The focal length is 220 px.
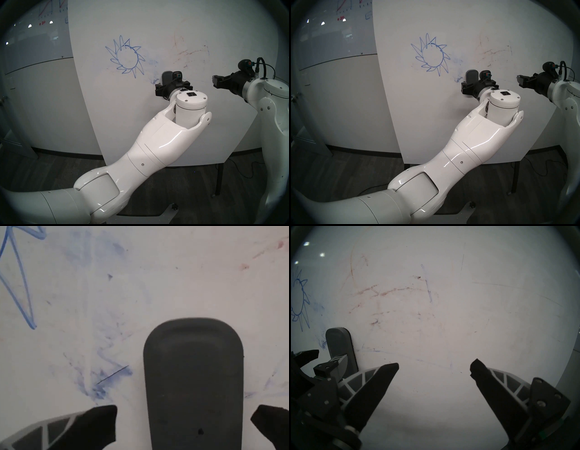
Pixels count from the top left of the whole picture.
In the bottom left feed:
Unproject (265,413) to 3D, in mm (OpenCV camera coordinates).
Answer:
(56, 35, 93)

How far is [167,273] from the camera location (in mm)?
140

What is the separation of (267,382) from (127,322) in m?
0.104

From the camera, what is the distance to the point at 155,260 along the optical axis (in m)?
0.140

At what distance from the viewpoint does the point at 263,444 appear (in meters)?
0.147

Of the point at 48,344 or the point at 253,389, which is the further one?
the point at 48,344

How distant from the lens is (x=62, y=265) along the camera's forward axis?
154 mm

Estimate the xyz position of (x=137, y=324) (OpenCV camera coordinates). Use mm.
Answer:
(-5, -10, 150)

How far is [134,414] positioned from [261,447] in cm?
10.1

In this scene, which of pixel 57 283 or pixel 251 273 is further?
pixel 57 283

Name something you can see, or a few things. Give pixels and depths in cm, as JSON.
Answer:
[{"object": "eraser", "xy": [192, 406], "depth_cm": 12.8}]

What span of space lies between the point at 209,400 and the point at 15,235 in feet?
0.572

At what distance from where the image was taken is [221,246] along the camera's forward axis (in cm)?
12.9

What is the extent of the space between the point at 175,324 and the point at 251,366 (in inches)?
2.42

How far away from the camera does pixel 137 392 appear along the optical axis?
16.0 centimetres

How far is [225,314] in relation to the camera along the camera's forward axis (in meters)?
0.136

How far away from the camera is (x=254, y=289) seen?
0.425 ft

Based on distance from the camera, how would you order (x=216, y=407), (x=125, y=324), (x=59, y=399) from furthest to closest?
1. (x=59, y=399)
2. (x=125, y=324)
3. (x=216, y=407)
